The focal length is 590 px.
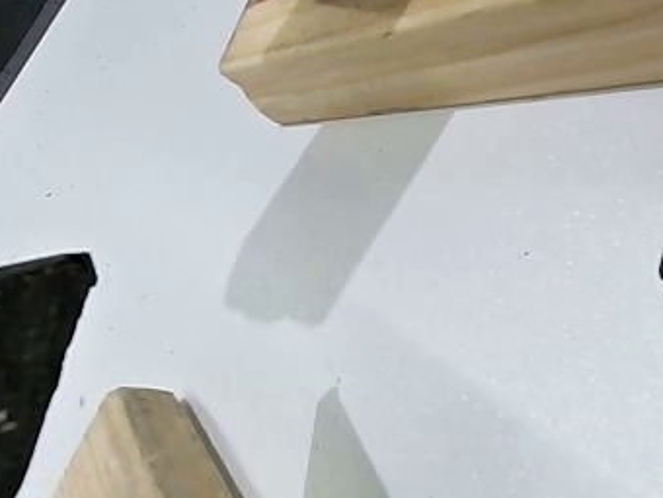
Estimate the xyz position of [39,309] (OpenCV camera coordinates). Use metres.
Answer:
(-0.040, 0.009, 0.090)

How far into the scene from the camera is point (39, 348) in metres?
0.090

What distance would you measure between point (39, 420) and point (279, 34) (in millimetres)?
117

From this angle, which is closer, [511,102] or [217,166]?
[511,102]

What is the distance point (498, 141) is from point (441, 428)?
65 millimetres

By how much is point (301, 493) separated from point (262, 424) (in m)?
0.023

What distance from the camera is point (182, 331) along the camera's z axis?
192 mm

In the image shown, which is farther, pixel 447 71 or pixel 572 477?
pixel 447 71

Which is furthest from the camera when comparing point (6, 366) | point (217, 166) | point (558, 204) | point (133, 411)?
point (217, 166)

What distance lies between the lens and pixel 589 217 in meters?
0.109

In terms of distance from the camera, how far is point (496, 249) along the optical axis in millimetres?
122

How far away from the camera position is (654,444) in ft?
0.287

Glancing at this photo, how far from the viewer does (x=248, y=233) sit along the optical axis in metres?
0.190

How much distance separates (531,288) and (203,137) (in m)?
0.162

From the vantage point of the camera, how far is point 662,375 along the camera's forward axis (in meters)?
0.090

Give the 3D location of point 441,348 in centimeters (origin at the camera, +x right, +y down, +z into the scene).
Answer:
(2.3, 2.1, 12.3)

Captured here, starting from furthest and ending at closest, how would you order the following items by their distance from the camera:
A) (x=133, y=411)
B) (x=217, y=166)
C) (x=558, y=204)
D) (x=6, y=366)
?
(x=217, y=166)
(x=133, y=411)
(x=558, y=204)
(x=6, y=366)

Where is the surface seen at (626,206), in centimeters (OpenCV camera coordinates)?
(5.5, -0.8, 10.4)

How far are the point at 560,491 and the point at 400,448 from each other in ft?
0.115

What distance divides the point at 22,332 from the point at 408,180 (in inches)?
3.59

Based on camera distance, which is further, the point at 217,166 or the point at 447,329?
the point at 217,166

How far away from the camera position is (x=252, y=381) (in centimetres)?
16.0

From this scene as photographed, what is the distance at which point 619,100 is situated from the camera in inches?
4.45
